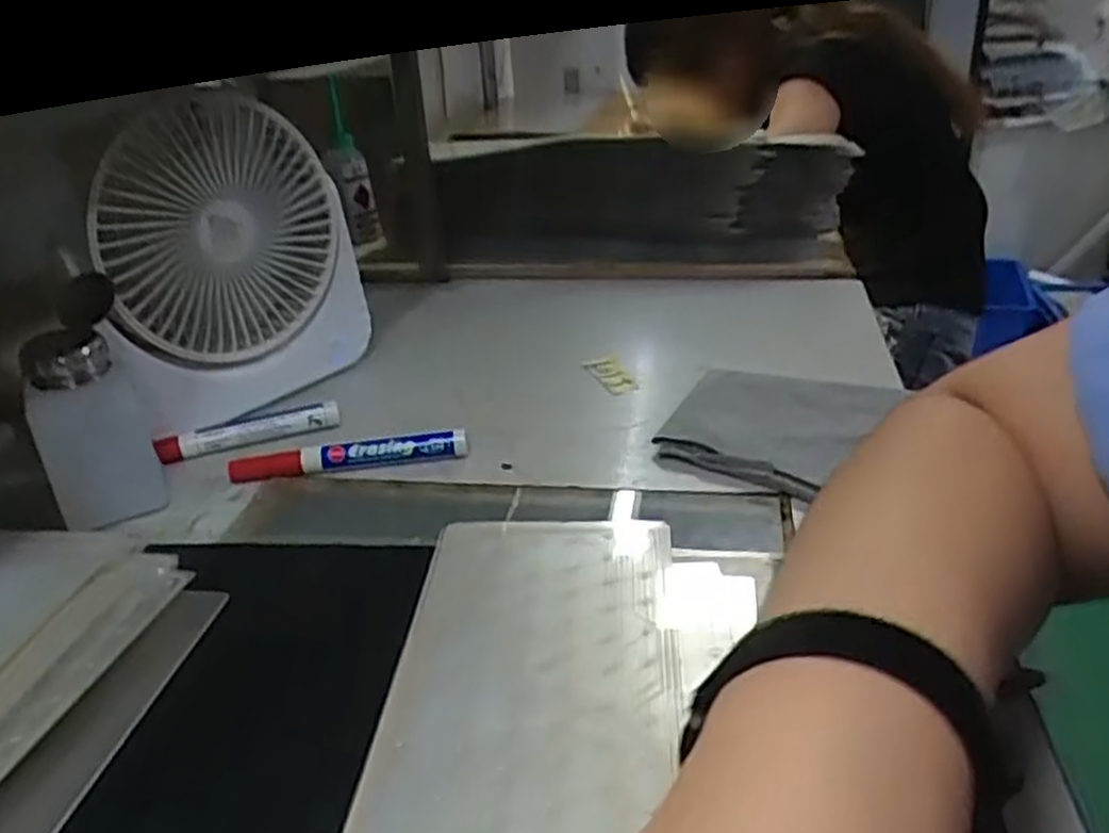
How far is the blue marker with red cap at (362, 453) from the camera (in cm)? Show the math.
Opposite edges: (226, 471), (468, 441)
Physical size ~ 14.4 cm
Size in the image = sqrt((468 - 226)**2 + (471 - 441)**2) = 244 px
Focal length ~ 840 px
Depth = focal length * physical size / size in the image = 840 * 14.4 / 244 = 49.6 cm
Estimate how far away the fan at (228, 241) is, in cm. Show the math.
Opposite edges: (174, 96), (259, 408)
Physical size ~ 20.8 cm
Size in the image = sqrt((259 - 174)**2 + (408 - 96)**2) = 323 px
Depth = focal length * physical size / size in the image = 840 * 20.8 / 323 = 54.1 cm
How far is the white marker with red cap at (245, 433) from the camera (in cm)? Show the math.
Opposite edges: (156, 453), (339, 411)
Physical size ~ 11.9 cm
Size in the image = sqrt((339 - 156)**2 + (453 - 411)**2) = 188 px
Depth = focal length * physical size / size in the image = 840 * 11.9 / 188 = 53.2 cm
